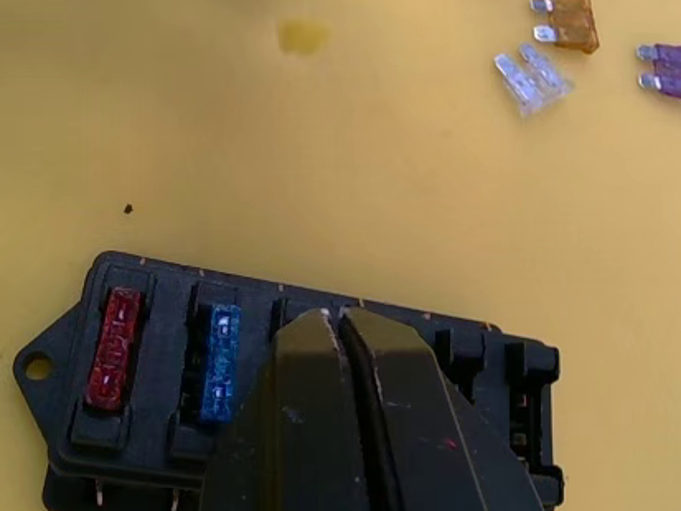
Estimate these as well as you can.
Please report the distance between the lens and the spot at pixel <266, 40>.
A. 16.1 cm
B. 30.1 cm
A

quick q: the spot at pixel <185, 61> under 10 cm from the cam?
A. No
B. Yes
A

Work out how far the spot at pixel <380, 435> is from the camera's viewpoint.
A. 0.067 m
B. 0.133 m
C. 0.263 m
A

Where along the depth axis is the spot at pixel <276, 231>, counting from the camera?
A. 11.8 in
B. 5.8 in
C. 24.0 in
B

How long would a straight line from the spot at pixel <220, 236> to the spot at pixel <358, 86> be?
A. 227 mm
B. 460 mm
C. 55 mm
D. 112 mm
C

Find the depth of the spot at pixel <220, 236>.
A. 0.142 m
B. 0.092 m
A

